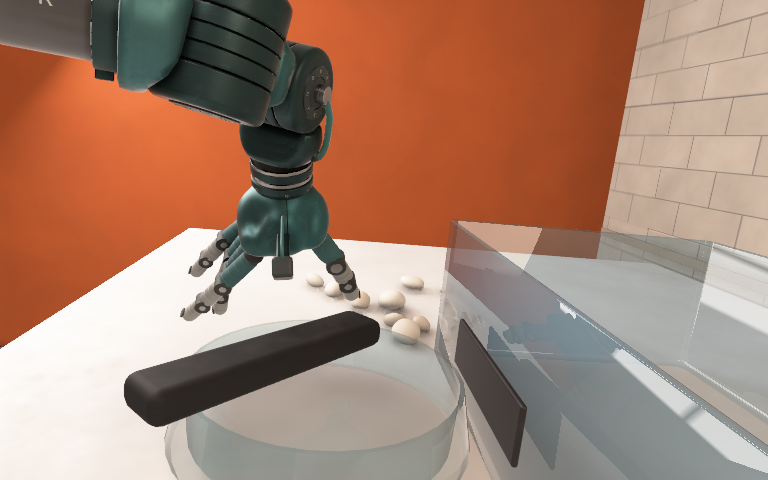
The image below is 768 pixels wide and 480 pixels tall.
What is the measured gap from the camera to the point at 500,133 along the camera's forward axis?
2301 mm

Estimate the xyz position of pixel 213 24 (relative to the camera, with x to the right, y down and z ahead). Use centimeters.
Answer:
(-10.7, -13.5, 31.1)

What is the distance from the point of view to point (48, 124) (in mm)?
2101

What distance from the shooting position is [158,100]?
2.125 m

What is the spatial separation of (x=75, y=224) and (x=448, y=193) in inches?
66.17

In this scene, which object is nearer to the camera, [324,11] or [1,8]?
[1,8]

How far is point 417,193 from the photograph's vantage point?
2.319 meters

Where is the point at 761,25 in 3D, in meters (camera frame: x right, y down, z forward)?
(1.047, -0.595, 1.376)

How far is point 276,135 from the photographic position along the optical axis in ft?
1.446

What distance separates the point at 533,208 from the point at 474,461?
208.6cm

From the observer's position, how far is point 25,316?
7.397 feet

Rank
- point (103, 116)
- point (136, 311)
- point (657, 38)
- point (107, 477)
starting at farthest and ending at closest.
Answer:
point (103, 116), point (657, 38), point (136, 311), point (107, 477)

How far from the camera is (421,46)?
218.7 cm

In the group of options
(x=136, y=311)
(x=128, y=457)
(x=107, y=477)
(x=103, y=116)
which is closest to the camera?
(x=107, y=477)

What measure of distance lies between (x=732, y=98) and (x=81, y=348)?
1720 mm

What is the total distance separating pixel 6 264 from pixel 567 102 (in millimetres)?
2636

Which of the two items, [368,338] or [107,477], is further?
[368,338]

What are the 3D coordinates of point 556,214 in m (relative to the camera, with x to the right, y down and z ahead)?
(0.838, -0.124, 2.409)

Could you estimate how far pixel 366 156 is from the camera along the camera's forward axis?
226.1 cm

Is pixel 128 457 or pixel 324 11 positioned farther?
pixel 324 11

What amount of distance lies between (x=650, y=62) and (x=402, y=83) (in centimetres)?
98.2

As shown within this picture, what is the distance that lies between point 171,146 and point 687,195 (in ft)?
6.597

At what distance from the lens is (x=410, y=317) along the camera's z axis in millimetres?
781
